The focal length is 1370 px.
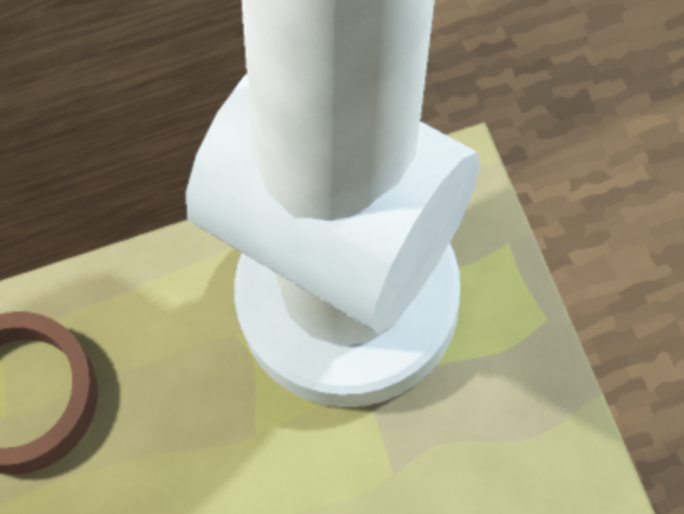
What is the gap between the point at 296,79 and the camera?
0.561 m

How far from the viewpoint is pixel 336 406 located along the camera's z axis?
0.829 meters

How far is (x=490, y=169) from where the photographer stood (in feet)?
2.920

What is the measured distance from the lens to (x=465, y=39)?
174.3 centimetres

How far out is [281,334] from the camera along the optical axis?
817 mm

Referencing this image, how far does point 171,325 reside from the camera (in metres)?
0.860

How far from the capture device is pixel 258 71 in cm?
58.1

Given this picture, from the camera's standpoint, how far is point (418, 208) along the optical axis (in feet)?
2.118

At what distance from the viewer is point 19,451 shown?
809 mm
